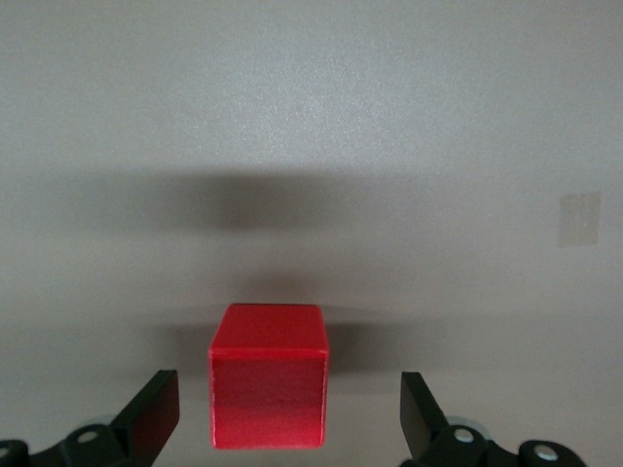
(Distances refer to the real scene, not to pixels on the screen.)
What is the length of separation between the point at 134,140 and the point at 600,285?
0.27 metres

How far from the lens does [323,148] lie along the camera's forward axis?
190mm

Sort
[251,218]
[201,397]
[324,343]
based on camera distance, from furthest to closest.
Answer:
[201,397]
[251,218]
[324,343]

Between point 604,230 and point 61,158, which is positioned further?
point 604,230

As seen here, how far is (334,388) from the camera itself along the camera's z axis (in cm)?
22.2

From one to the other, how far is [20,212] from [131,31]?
0.345ft

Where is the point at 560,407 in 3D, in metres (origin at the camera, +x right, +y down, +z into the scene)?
(0.154, 0.106, 0.234)

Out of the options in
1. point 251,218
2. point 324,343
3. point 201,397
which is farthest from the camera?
point 201,397

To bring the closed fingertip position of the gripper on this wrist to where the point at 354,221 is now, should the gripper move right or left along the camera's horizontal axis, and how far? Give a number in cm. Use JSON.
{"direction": "right", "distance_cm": 3.2}

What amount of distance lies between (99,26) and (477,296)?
0.23 m

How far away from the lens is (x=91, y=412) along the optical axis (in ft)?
0.71

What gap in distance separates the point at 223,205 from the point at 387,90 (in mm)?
100

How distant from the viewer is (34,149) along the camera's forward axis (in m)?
0.18

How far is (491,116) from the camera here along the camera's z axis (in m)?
0.19

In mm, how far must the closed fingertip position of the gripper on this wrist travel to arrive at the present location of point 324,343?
21

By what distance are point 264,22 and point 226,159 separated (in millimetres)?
66

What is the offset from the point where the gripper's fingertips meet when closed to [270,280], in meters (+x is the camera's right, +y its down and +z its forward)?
(-0.014, -0.039, 0.040)

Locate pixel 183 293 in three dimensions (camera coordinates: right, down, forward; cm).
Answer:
(-7.1, 3.0, 20.3)

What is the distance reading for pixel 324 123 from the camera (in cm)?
18.7

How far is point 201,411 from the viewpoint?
0.723ft

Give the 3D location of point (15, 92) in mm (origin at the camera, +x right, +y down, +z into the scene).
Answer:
(-140, -68, 175)

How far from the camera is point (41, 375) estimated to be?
20.8 cm

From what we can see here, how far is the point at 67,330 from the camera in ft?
0.67

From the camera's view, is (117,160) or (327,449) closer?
(117,160)

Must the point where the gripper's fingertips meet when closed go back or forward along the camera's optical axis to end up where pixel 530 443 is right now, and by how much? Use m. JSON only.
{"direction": "back", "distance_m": 0.064}

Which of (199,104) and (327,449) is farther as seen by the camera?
(327,449)

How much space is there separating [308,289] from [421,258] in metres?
0.07
